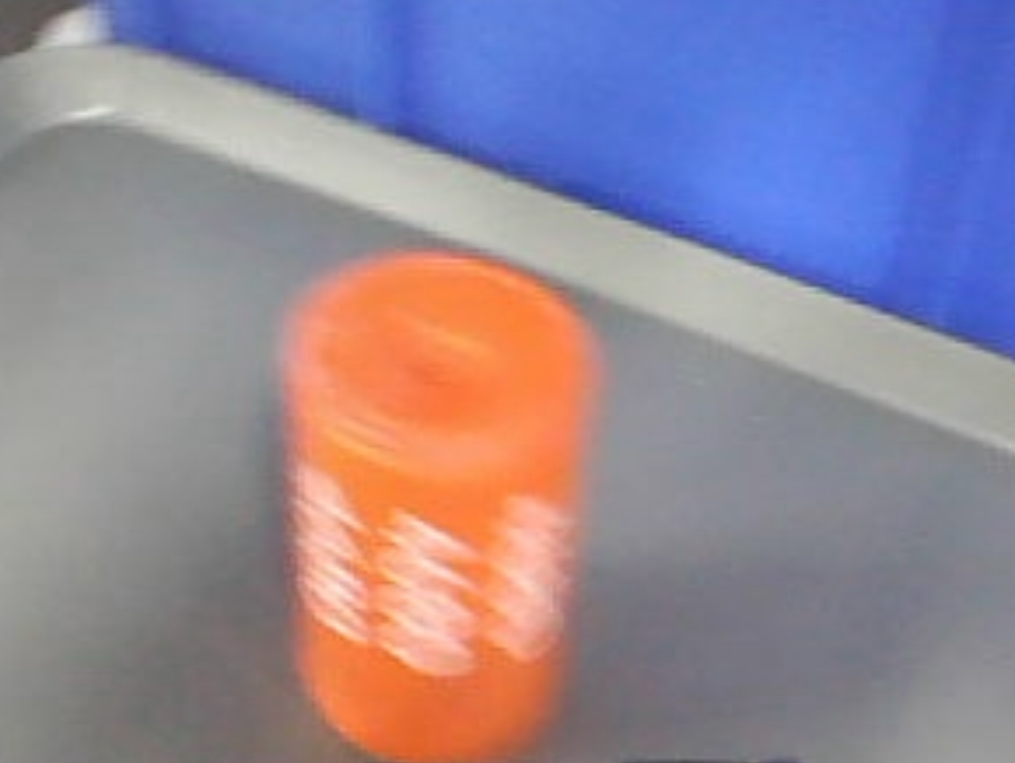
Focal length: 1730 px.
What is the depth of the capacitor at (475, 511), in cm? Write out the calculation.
True size ≈ 4.5 cm
Edge pixels: (288, 511), (579, 511)
Size in pixels = 579 - 288 = 291 px
Distance from the camera = focal length · true size / size in pixels = 1730 · 4.5 / 291 = 26.8 cm
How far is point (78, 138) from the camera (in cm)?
42.6
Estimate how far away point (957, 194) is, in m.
0.347
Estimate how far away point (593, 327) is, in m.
0.392
